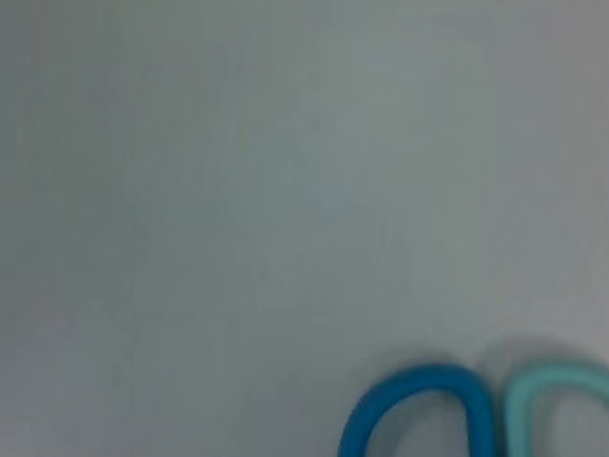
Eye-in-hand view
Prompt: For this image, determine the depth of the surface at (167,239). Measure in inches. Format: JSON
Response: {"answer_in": 7.6}

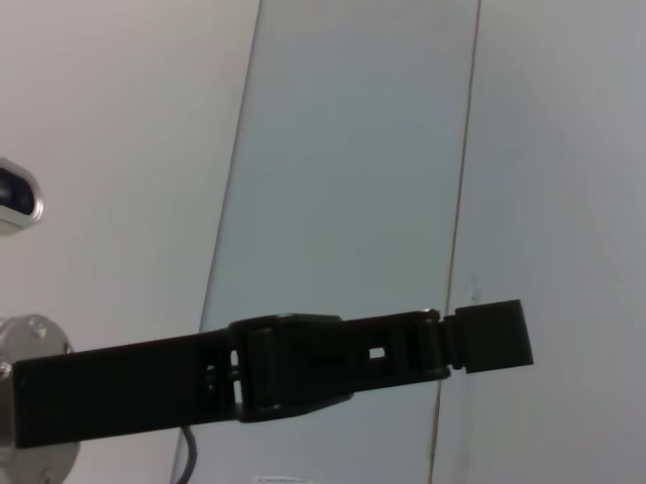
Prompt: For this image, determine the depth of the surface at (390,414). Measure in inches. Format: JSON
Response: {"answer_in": 22.8}

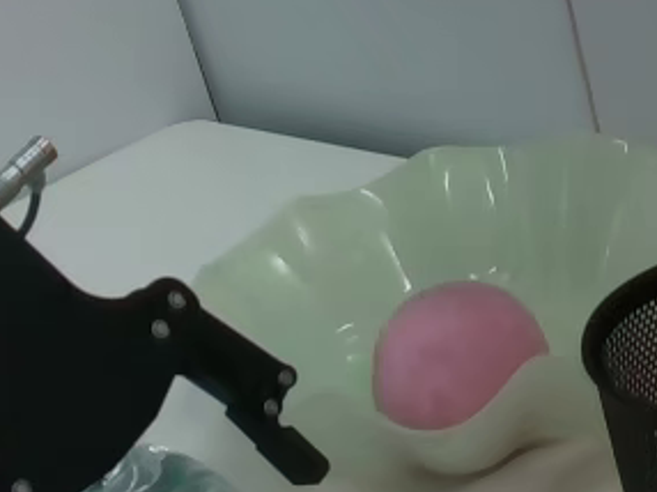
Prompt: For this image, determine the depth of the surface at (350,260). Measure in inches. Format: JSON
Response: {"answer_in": 24.4}

